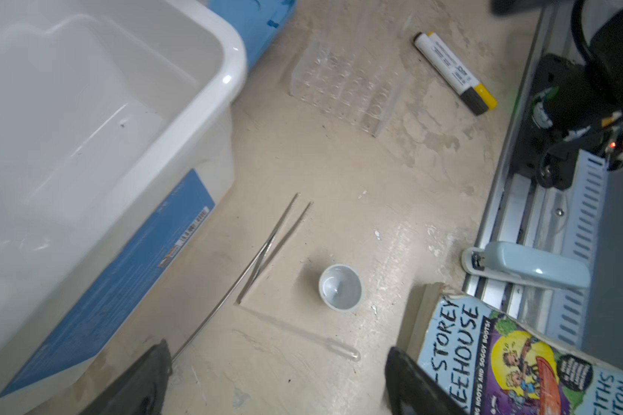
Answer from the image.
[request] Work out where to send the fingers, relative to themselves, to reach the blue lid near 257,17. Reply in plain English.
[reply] 0.022 m to the left, 0.168 m up and 0.401 m forward in the gripper frame.
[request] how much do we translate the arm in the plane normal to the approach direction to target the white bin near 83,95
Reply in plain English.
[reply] About 0.221 m to the left and 0.074 m up.
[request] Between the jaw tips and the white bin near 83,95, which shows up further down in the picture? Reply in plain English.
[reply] In the picture, the jaw tips appear further down.
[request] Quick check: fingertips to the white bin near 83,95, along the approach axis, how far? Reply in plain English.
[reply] 0.261 m more.
